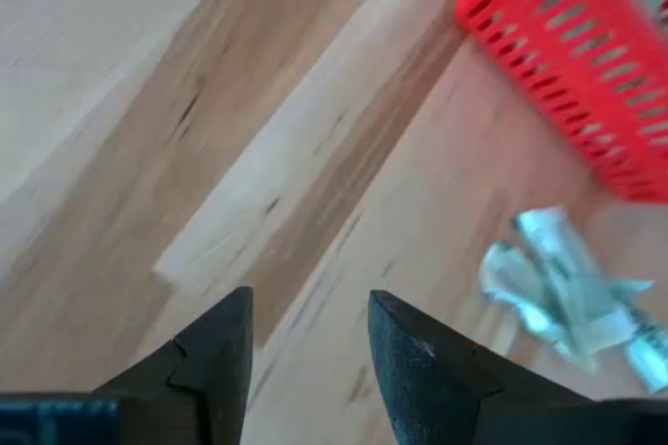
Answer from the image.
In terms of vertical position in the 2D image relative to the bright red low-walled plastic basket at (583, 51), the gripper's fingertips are further down.
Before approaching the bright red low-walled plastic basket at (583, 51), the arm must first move 105 mm right and 68 mm up.
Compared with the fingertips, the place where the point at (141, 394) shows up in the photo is lower.
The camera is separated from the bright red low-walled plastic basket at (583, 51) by 158 mm.
